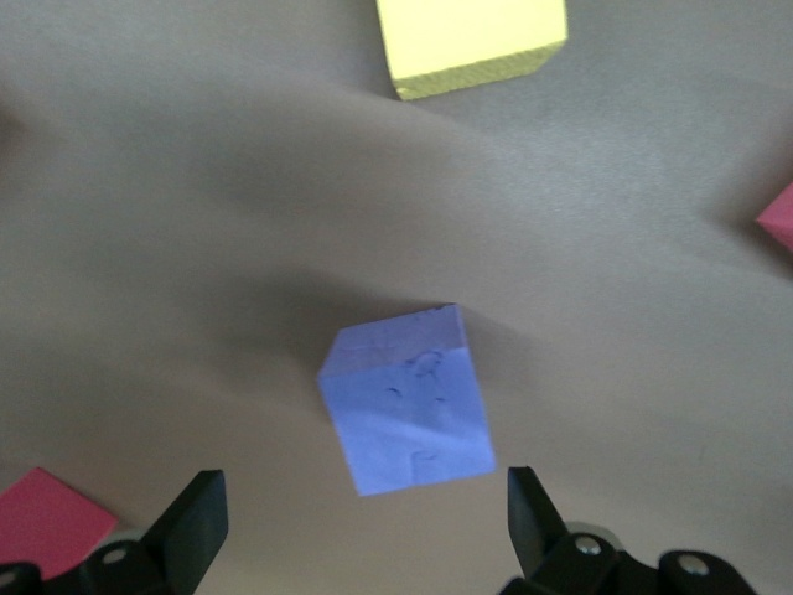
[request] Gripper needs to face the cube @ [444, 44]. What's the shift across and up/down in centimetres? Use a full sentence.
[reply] Getting the TCP in line with the cube @ [444, 44] takes 3 cm to the right and 14 cm up.
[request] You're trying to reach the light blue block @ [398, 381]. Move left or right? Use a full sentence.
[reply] To line up with the light blue block @ [398, 381], the gripper must shift right.
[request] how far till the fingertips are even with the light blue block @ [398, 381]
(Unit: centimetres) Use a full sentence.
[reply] The fingertips would come level with the light blue block @ [398, 381] after a forward move of 3 cm.
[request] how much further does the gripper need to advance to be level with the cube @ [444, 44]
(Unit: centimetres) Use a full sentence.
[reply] For the fingertips to be even with the cube @ [444, 44], the arm must advance 1 cm.
